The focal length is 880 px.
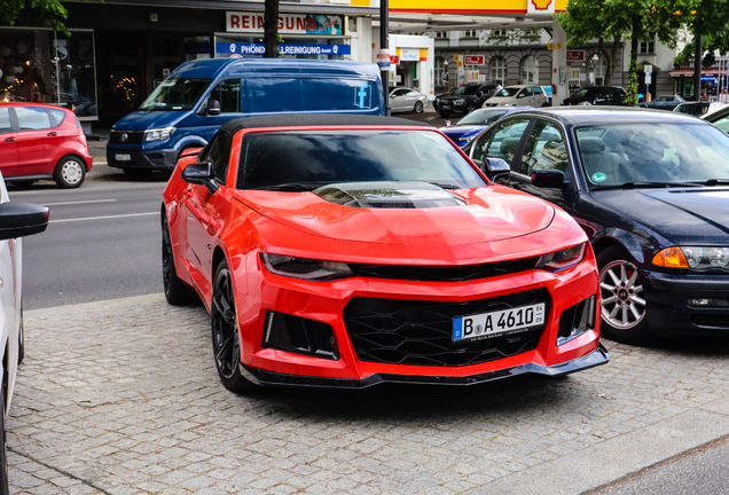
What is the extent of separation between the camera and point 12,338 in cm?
360

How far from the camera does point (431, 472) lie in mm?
3689

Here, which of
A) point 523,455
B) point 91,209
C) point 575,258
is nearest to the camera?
point 523,455

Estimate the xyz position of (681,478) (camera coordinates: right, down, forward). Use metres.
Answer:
(1.33, 0.97, 3.71)

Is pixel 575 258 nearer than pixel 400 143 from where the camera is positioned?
Yes

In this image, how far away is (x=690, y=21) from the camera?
3434 cm

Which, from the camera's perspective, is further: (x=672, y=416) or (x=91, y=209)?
(x=91, y=209)

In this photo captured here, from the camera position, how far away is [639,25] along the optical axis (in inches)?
1369

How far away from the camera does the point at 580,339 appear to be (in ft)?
15.0

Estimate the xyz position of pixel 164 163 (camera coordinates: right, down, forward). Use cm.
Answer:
(-409, -172, 1806)

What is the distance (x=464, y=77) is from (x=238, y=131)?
220ft

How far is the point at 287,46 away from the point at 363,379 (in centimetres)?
2801

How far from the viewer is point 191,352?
564 cm

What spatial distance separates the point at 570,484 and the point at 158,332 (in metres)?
3.46

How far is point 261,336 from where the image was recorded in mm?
4305

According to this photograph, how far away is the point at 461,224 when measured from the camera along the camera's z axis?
444 cm

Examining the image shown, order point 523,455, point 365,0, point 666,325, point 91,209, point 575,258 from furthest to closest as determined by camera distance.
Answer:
point 365,0 → point 91,209 → point 666,325 → point 575,258 → point 523,455

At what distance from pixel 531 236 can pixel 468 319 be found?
60cm

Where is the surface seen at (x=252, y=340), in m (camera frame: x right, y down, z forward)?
(-0.55, 0.46, 4.34)

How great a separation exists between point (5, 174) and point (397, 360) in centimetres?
1359

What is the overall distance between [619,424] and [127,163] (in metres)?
15.6

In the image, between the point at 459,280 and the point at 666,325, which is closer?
the point at 459,280

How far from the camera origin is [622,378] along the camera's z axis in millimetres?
5102
